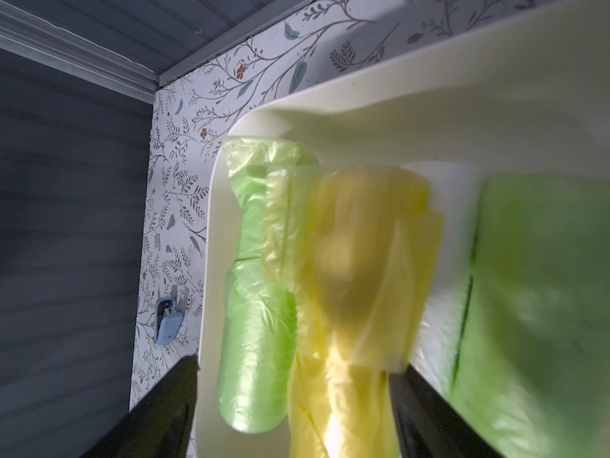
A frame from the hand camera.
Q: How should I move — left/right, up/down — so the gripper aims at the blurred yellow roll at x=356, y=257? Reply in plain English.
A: To point right at the blurred yellow roll at x=356, y=257, I need to shift 0.9 inches to the right and 1.4 inches up.
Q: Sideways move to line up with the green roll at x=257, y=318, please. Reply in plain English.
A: The side-to-side move that centers the gripper on the green roll at x=257, y=318 is 0.8 inches to the left.
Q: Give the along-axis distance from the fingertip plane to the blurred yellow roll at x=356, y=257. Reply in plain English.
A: Depth-wise, along the approach, the blurred yellow roll at x=356, y=257 lies in front of the fingers by 0.7 inches.
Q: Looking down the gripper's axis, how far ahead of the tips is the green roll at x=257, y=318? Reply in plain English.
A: Depth-wise, along the approach, the green roll at x=257, y=318 lies in front of the fingers by 1.5 inches.
